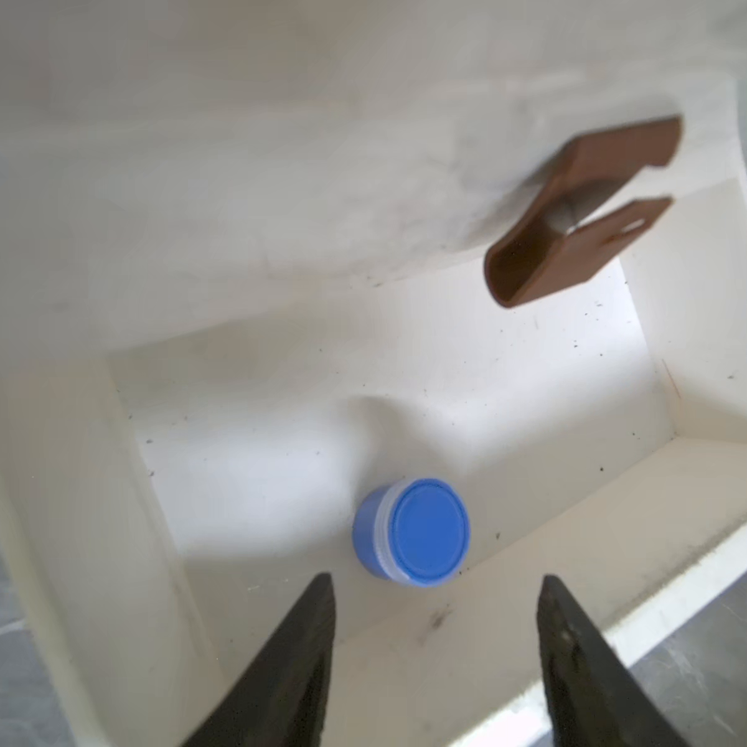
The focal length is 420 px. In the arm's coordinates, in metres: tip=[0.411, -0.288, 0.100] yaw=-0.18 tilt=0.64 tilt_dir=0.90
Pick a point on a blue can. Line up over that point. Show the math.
Blue can: at (412, 517)
Where the gripper would land: (380, 531)
Offset right in the image ~ 0.010 m
Offset up in the image ~ 0.005 m
Image right, in the arm's axes = (cos(yaw), sin(yaw)) = (cos(-0.18), sin(-0.18)) = (0.984, -0.179)
Image up, in the arm's axes = (-sin(yaw), cos(yaw)) = (0.179, 0.984)
Move = offset right * image right + offset up * image up = 0.010 * (0.984, -0.179) + 0.005 * (0.179, 0.984) = (0.011, 0.003) m
Goal = tip + move = (0.411, -0.288) + (0.011, 0.003) = (0.422, -0.285) m
Length of the move = sqrt(0.011**2 + 0.003**2) = 0.011 m
Already lined up (within 0.02 m)? 0.011 < 0.02, so yes
